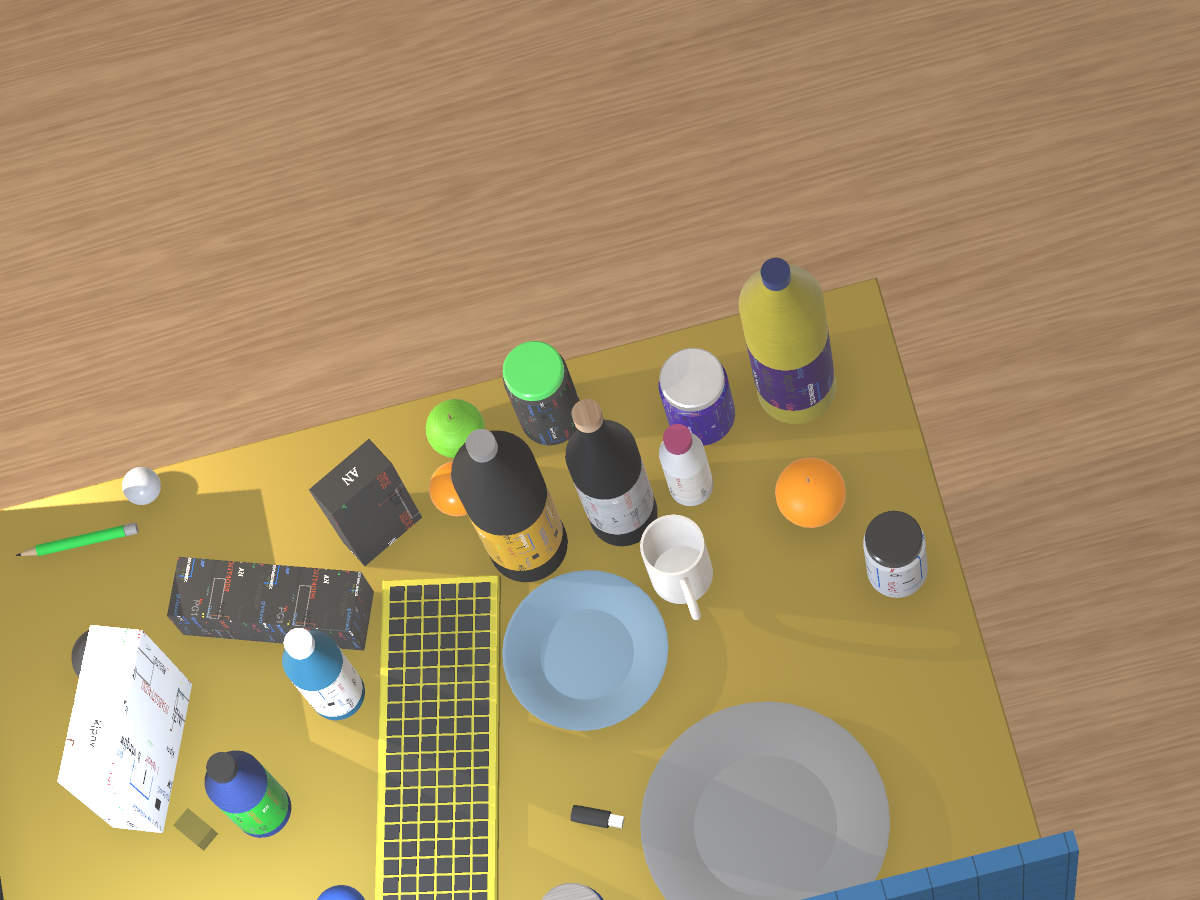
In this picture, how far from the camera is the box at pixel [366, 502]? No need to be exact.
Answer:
3.1 meters
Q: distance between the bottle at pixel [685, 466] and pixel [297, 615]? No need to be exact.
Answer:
0.4 meters
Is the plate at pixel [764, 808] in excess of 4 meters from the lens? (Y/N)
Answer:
N
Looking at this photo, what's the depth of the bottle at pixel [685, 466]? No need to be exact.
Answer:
3.1 meters
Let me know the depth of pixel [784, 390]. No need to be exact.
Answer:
3.1 meters
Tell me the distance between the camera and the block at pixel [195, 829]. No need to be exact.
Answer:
3.1 meters
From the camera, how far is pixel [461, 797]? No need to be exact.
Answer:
3.1 meters
